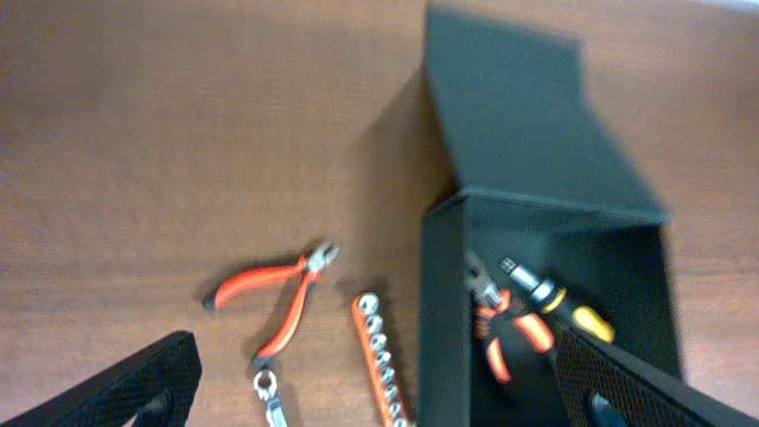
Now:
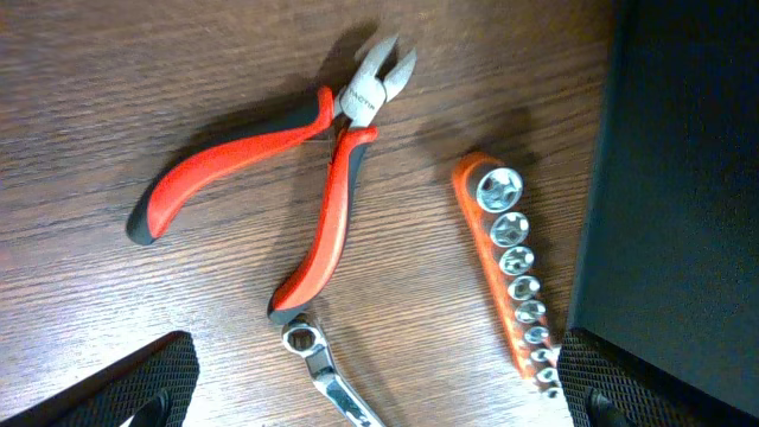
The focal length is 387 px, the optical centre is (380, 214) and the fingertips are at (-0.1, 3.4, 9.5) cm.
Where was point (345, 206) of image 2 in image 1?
[301, 307]
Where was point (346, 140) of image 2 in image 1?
[307, 277]
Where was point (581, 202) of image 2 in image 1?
[413, 323]
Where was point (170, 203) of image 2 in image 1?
[226, 292]
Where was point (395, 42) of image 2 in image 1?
[331, 243]
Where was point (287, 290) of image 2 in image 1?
[265, 346]
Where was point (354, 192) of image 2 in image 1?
[305, 303]
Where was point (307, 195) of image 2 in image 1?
[283, 303]
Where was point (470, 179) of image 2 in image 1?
[357, 300]
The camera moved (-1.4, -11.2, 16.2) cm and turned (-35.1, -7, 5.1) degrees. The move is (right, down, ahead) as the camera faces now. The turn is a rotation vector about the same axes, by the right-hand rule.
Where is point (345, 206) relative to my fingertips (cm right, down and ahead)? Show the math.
Match in image 1: (301, 307)
Lens distortion: small
With the camera's turn undone = (301, 307) rotated by (35.1, 7, -5.1) degrees = (346, 66)
Shift in y = 66 - 206 = -140 px
Pixels from centre = 66 - 214 = -148 px
Depth = (focal length * move down - pixels from centre * move ahead) / shift = (387 * (-11.2) - (-148) * 16.2) / (-140) = (-4334.4 - (-2397.6)) / (-140) = -1936.8 / (-140) = 13.8 cm
Right of the camera = (x - centre x) * depth / focal length = (345 - 380) * 13.8 / 387 = -1.2 cm
Down from the camera = (y - centre y) * depth / focal length = (206 - 214) * 13.8 / 387 = -0.3 cm
From the fingertips = (right, down, depth) - fingertips = (-1.2, -0.3, 13.8) - (-0.1, 3.4, 9.5) = (-1.1, -3.7, 4.3) cm
Between the fingers? no
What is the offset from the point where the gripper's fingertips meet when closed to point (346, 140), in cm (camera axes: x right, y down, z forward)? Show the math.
Match in image 1: (307, 277)
Lens distortion: small
With the camera's turn undone = (307, 277) rotated by (35.1, 7, -5.1) degrees = (347, 32)
Shift in y = 32 - 140 = -108 px
Pixels from centre = 32 - 214 = -182 px
Depth = (focal length * move down - pixels from centre * move ahead) / shift = (387 * (-11.2) - (-182) * 16.2) / (-108) = (-4334.4 - (-2948.4)) / (-108) = -1386 / (-108) = 12.8 cm
Right of the camera = (x - centre x) * depth / focal length = (346 - 380) * 12.8 / 387 = -1.1 cm
Down from the camera = (y - centre y) * depth / focal length = (140 - 214) * 12.8 / 387 = -2.4 cm
From the fingertips = (right, down, depth) - fingertips = (-1.1, -2.4, 12.8) - (-0.1, 3.4, 9.5) = (-1.0, -5.8, 3.3) cm
Between the fingers? no
